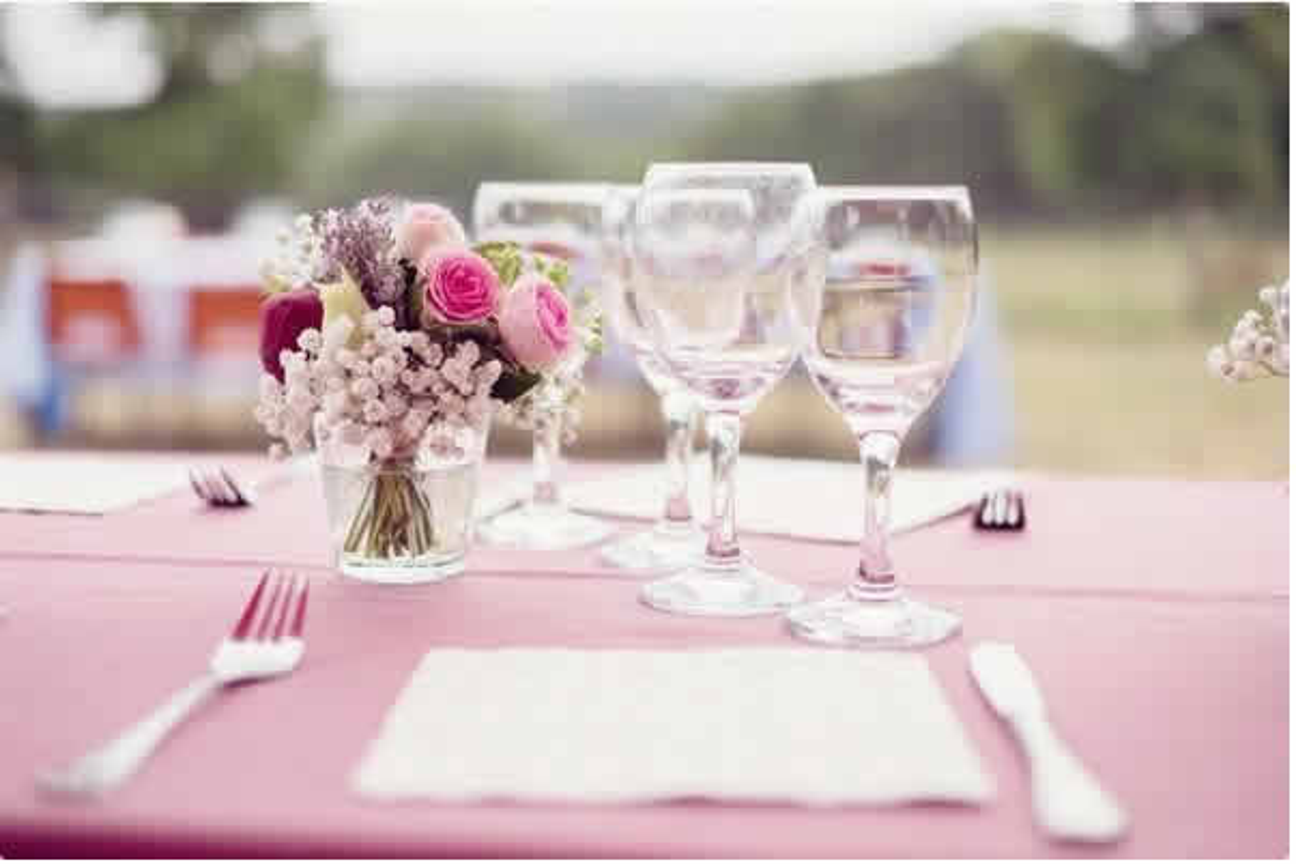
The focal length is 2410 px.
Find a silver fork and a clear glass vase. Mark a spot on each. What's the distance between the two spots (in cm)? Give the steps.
Silver fork: at (226, 667), depth ≈ 82.0 cm
Clear glass vase: at (405, 506), depth ≈ 98.6 cm
Offset across the image ≈ 6.7 cm
Depth offset = 98.6 - 82.0 = 16.6 cm
Distance = √(offset across the image² + depth offset²) = √(6.7² + 16.6²) = 17.9 cm
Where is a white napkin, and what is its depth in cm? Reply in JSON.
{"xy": [671, 729], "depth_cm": 77.1}
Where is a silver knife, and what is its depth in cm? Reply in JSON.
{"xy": [1045, 753], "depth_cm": 74.3}
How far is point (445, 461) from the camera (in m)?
0.989
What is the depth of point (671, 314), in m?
0.921
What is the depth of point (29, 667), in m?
0.843
